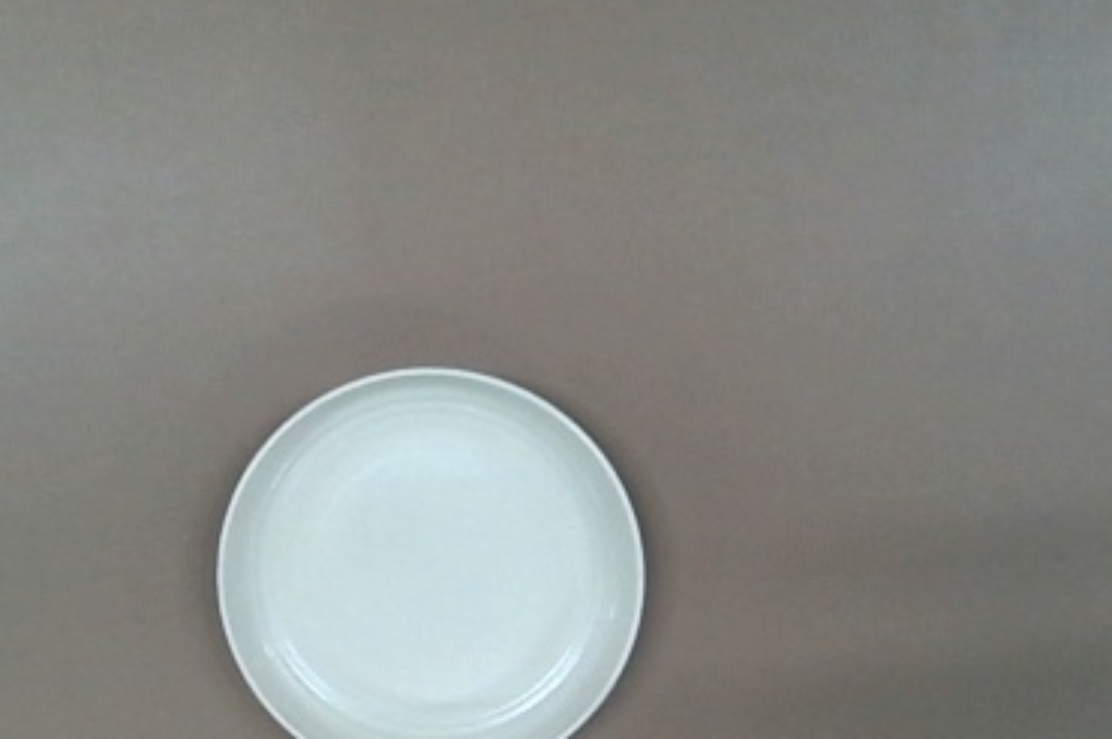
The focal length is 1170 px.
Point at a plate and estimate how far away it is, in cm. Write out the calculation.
Pixel: (428, 548)
Endpoints: (217, 576), (641, 576)
Size in pixels = 641 - 217 = 424 px
Real size ≈ 19.9 cm
Depth = focal length × real size / size in pixels = 1170 × 19.9 / 424 = 54.9 cm
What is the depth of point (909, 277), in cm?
54.2
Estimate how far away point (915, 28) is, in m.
0.525
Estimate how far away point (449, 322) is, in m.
0.549
